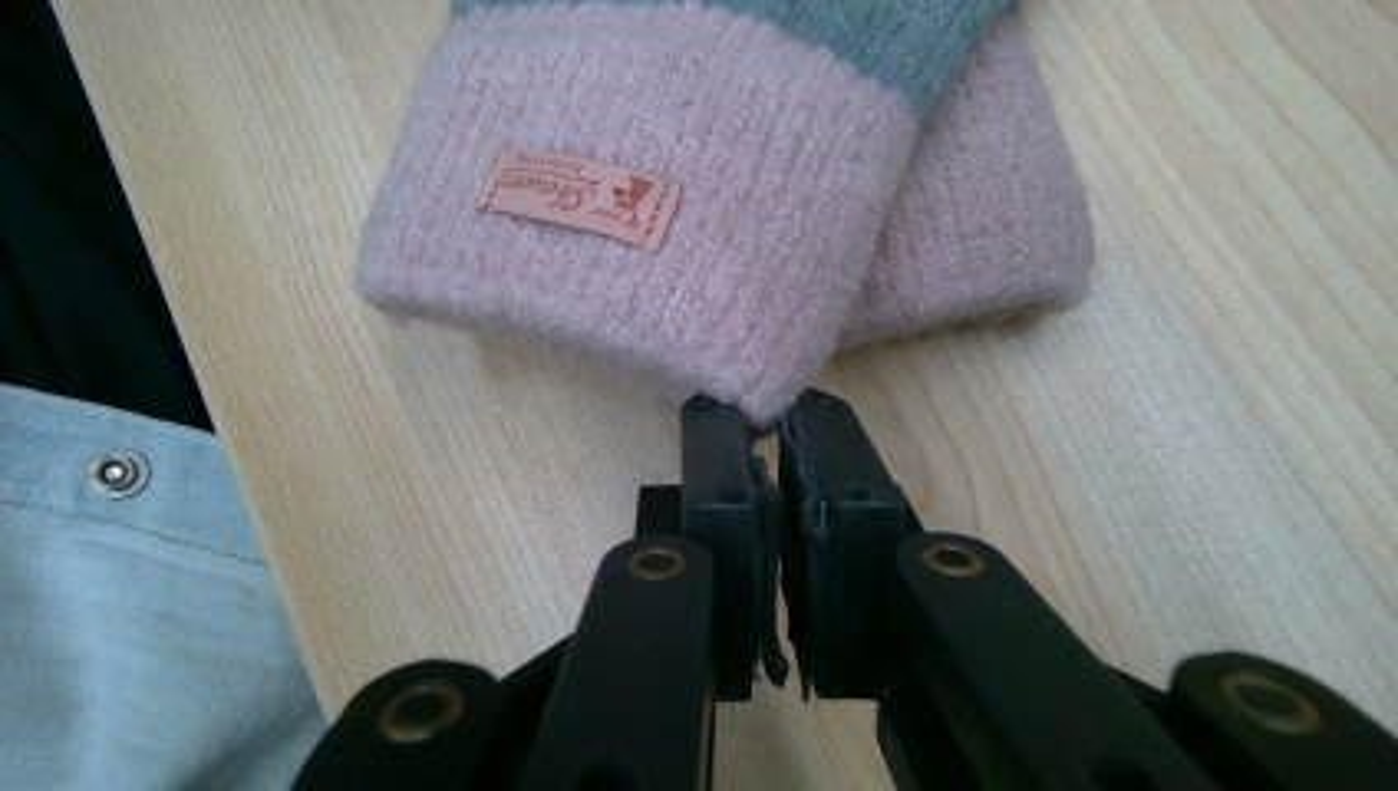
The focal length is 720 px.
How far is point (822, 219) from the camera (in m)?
0.11
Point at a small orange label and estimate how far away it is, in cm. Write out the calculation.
Position in the image: (575, 179)
Edges: (494, 174), (670, 216)
Size in the image = √((670 - 494)² + (216 - 174)²) = 181 px
Actual size ≈ 3.0 cm
Distance = focal length × actual size / size in the image = 720 × 3.0 / 181 = 11.9 cm
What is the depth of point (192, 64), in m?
0.15
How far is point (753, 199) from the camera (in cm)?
10.9
